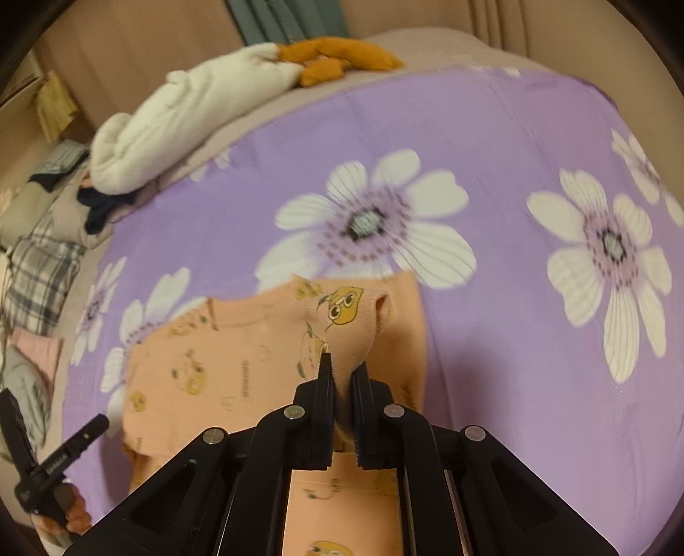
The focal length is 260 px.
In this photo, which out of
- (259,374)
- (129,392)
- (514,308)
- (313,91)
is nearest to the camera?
(514,308)

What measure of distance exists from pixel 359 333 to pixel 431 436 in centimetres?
5.3

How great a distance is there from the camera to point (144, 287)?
34.1 cm

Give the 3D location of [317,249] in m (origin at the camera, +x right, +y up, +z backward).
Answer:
(-0.024, 0.045, -0.269)

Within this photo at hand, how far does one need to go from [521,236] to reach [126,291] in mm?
581

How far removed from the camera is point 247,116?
16.26 inches

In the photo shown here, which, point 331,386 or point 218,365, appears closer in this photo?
point 331,386

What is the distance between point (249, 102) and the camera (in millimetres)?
420

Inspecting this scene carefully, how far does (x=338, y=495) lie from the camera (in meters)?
0.145

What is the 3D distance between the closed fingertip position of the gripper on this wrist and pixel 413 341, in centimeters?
7.3

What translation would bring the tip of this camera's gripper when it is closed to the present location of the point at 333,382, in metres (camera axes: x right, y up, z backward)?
(-0.004, 0.004, 0.036)

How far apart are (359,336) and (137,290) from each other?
42.3 centimetres

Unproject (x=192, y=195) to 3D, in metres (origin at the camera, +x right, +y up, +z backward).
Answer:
(-0.290, 0.192, -0.430)

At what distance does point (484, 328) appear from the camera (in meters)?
0.180

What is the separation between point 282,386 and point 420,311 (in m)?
0.123

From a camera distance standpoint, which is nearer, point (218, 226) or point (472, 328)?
point (472, 328)

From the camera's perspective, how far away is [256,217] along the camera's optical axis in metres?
0.330

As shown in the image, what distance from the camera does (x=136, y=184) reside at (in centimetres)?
42.0

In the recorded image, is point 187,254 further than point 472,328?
Yes

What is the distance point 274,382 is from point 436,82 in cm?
47.3

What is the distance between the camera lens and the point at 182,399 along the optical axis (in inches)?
8.44

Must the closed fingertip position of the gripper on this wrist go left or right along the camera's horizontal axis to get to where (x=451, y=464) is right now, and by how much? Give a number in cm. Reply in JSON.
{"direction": "right", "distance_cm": 3.1}

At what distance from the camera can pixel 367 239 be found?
0.257 metres

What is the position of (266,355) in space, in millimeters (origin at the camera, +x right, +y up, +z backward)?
(-65, -53, -220)

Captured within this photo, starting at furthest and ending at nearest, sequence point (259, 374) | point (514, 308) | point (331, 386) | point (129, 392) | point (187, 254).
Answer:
point (187, 254) > point (129, 392) > point (259, 374) > point (514, 308) > point (331, 386)

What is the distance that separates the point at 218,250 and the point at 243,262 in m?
0.058

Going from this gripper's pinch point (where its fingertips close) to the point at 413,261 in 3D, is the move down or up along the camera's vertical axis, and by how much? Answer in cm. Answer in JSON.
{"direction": "up", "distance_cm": 6.6}
